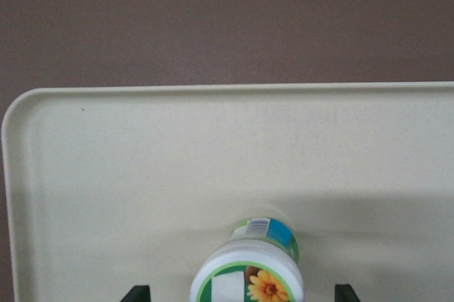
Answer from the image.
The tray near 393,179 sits 127 mm from the gripper's fingertips.
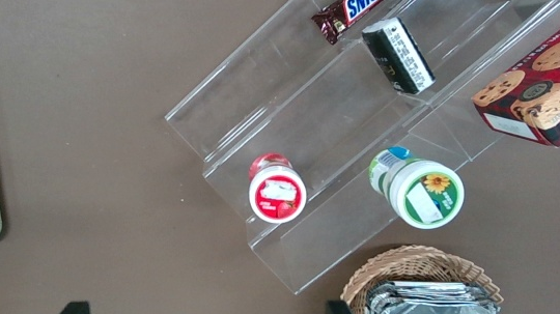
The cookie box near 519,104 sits 310 mm from the gripper's fingertips.
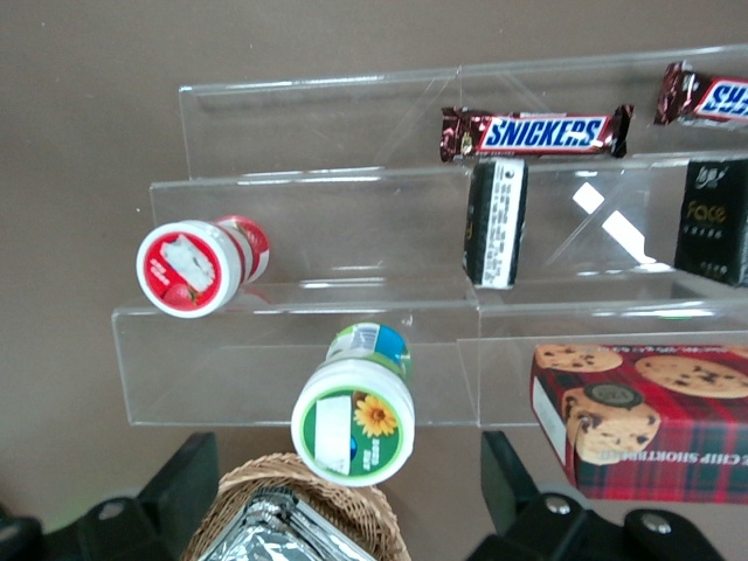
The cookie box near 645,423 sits 125 mm from the gripper's fingertips.
